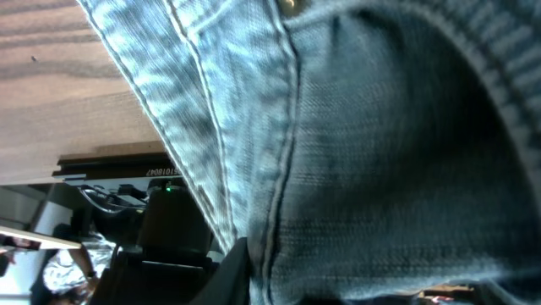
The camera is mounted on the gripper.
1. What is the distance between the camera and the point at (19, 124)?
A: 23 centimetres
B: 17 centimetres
A: 23 centimetres
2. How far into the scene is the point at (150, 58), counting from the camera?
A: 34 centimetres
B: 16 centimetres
B: 16 centimetres
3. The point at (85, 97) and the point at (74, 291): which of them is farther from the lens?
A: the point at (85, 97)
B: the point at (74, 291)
B: the point at (74, 291)
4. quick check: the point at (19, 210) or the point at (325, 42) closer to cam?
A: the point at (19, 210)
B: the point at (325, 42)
B: the point at (325, 42)
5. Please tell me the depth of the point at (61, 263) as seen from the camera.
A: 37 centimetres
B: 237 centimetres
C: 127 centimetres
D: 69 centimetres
C: 127 centimetres
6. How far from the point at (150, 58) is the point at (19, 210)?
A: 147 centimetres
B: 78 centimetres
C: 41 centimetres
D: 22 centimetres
A: 147 centimetres
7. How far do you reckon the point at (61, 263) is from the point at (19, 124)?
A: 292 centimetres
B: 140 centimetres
B: 140 centimetres
